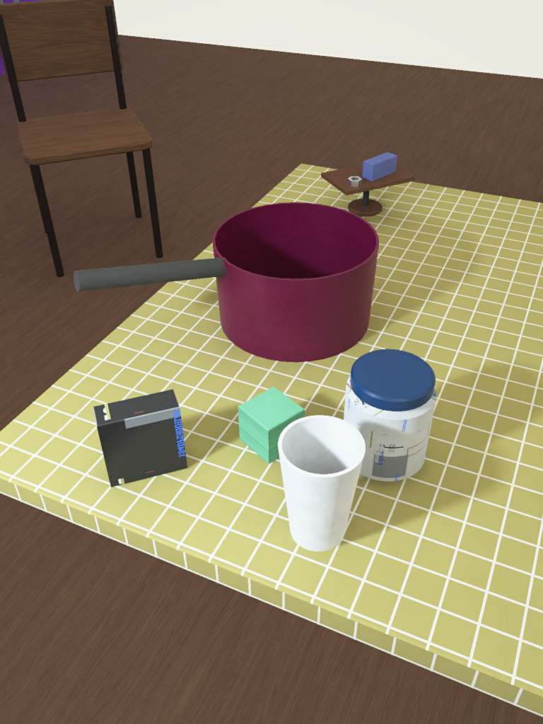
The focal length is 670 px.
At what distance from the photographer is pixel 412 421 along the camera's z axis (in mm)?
601

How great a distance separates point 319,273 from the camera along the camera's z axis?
0.940 meters

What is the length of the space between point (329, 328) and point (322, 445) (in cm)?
22.7

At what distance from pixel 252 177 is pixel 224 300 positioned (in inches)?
100.81

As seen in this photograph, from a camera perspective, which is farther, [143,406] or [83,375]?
[83,375]

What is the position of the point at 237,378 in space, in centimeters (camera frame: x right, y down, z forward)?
(-3.9, 1.9, 78.1)

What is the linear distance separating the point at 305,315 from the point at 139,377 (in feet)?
0.677

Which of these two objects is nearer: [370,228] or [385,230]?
[370,228]

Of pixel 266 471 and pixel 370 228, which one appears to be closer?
pixel 266 471

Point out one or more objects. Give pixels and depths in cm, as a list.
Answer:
- box [141,437]: 62.6 cm
- nut [354,182]: 105.1 cm

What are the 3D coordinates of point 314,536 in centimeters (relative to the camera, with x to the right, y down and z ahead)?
(3.6, 14.9, 57.4)

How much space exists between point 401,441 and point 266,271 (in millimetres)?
401

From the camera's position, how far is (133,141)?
92.03 inches

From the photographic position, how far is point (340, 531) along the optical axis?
0.581m

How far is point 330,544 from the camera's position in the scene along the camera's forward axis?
0.585 meters

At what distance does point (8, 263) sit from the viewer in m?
2.603

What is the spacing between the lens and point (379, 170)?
1070 millimetres

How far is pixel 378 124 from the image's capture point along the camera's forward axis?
3.827 metres
